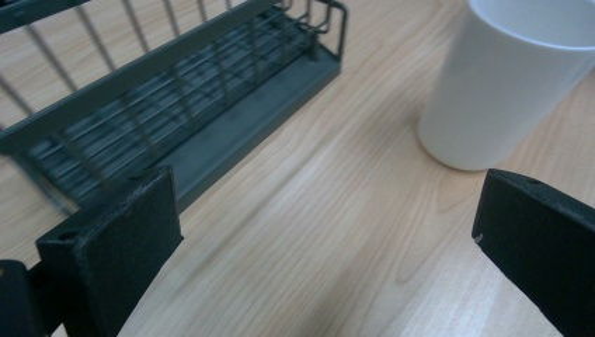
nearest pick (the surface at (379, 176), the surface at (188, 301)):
surface at (188, 301)
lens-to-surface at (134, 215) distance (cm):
6.7
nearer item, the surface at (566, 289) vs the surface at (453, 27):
surface at (566, 289)
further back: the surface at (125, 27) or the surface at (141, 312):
surface at (125, 27)
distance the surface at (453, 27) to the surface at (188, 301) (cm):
37.3
